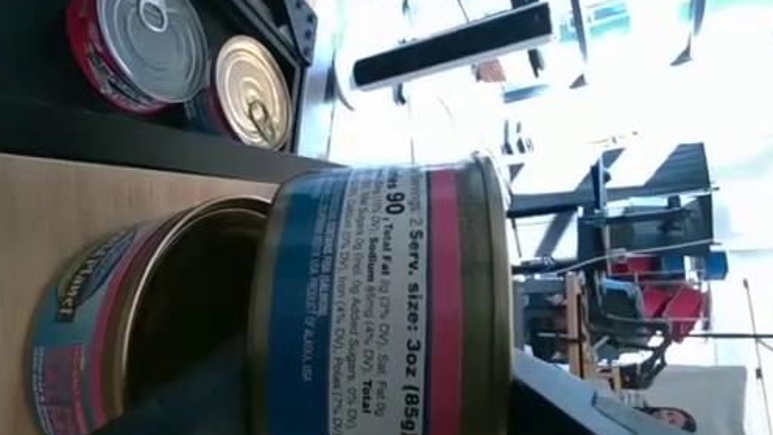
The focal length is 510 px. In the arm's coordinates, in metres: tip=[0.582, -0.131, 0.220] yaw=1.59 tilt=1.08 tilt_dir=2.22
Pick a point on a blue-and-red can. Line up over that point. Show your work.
Blue-and-red can: at (377, 309)
Spot straight below the gripper: (137, 351)
Error right in the image ~ -0.024 m, after correcting for the viewing angle (in raw pixels, the point is right of the landing spot)
Error up in the image ~ 0.005 m
Image right, in the arm's axes = (cos(yaw), sin(yaw)) = (cos(1.59), sin(1.59)) = (-0.019, 1.000)
Image up, in the arm's axes = (-sin(yaw), cos(yaw)) = (-1.000, -0.019)
Move = error right * image right + error up * image up = -0.024 * (-0.019, 1.000) + 0.005 * (-1.000, -0.019) = (-0.005, -0.024) m
Target = tip + move = (0.582, -0.131) + (-0.005, -0.024) = (0.577, -0.155) m
Length of the move = sqrt((-0.005)**2 + (-0.024)**2) = 0.025 m
Already lined up (within 0.02 m)? 0.025 >= 0.02, so no
